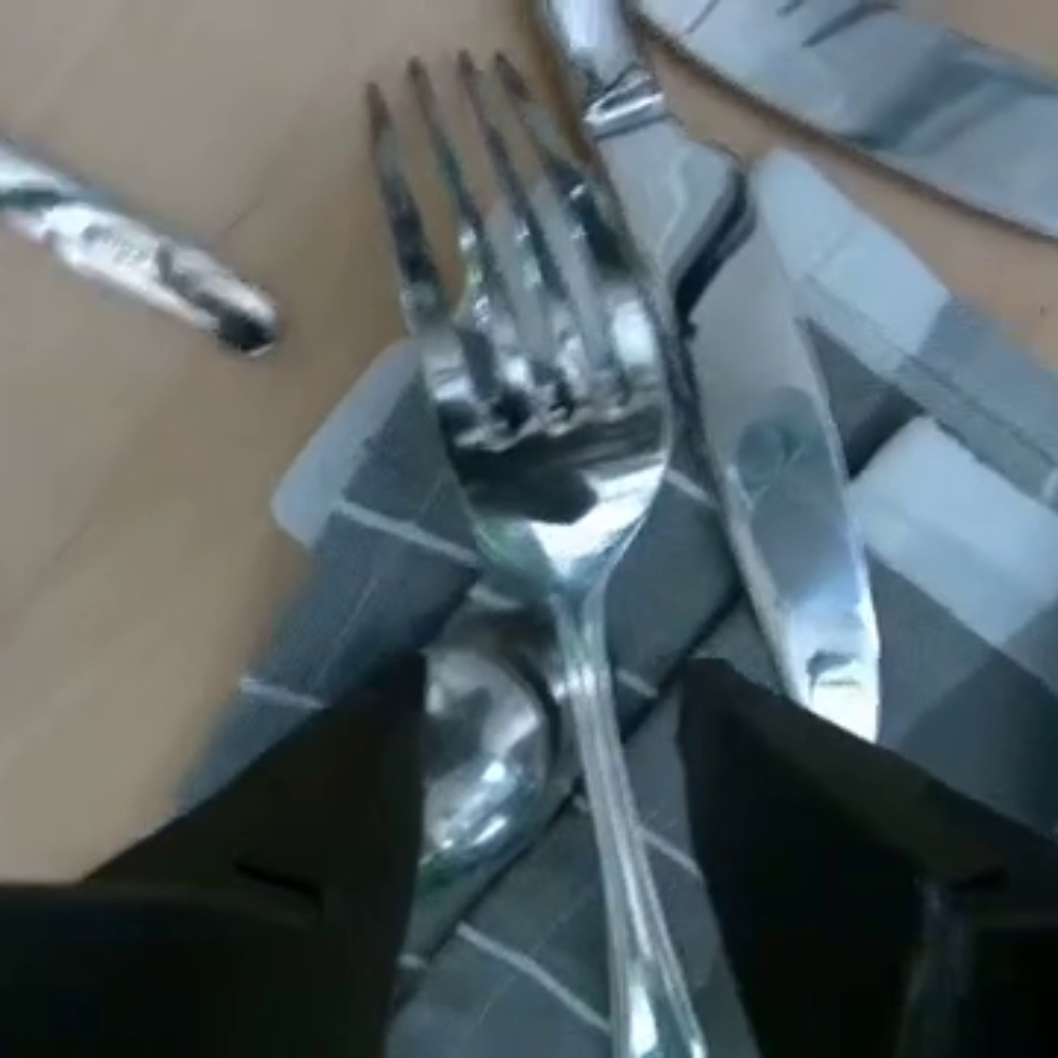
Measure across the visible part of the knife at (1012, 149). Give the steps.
Actual size ≈ 2.0 cm
Edge pixels: (984, 210), (1048, 74)
Size in pixels = √((1048 − 984)² + (210 − 74)²) = 150 px
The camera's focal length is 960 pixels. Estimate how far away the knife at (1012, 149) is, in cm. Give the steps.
Depth = focal length × actual size ÷ size in pixels = 960 × 2.0 ÷ 150 = 12.8 cm
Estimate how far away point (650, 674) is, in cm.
13.1
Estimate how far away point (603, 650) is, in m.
0.125
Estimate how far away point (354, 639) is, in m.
0.128
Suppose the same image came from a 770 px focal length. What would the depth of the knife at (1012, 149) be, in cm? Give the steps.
Depth = focal length × actual size ÷ size in pixels = 770 × 2.0 ÷ 150 = 10.3 cm
